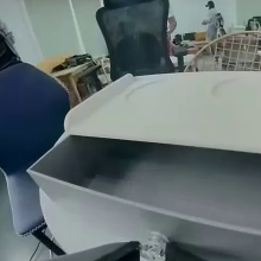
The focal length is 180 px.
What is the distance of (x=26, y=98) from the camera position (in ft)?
2.350

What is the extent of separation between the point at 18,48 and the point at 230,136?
11.808 feet

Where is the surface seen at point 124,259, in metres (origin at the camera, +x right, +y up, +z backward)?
(-0.005, -0.066, -0.079)

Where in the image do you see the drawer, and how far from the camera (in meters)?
(253,202), 0.119 meters

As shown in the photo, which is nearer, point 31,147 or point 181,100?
point 181,100

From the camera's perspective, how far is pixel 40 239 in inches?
19.81

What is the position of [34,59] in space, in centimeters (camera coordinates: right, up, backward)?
(-175.7, 131.7, -314.6)

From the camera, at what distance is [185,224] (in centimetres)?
8.8

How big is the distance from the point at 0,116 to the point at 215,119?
0.799 m

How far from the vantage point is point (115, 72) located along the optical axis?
1.347m

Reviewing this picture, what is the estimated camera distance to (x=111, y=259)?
75 millimetres

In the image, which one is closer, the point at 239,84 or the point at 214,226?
the point at 214,226

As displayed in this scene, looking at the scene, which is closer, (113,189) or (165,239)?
(165,239)

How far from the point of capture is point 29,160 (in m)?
0.756

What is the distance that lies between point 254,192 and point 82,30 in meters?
5.351

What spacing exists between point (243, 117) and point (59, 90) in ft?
2.492

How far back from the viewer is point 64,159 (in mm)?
168

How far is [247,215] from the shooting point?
113mm
